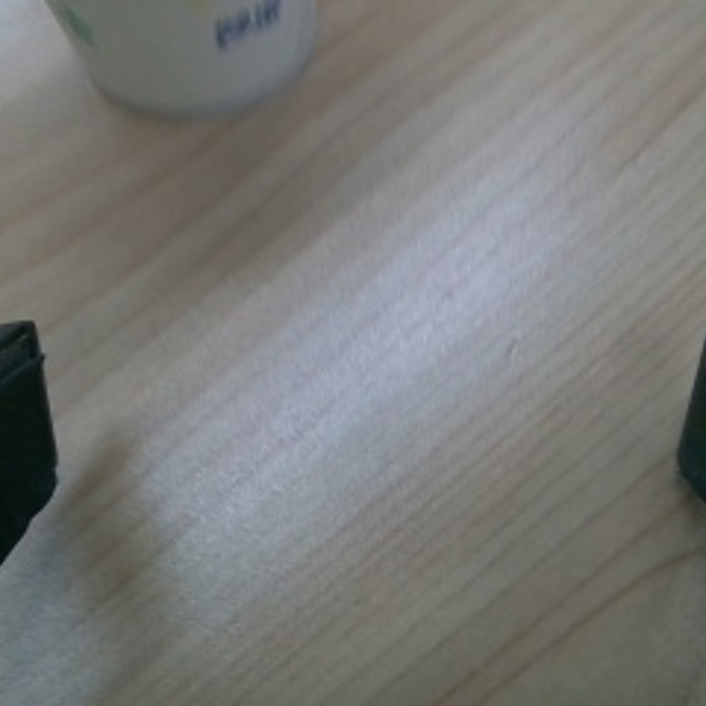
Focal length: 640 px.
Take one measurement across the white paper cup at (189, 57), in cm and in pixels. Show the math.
Actual span ≈ 4.6 cm
Opposite edges: (80, 57), (307, 57)
Span in the image = 307 − 80 = 227 px
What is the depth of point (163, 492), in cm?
10.0
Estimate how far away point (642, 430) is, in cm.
10.0
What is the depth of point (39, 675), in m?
0.090
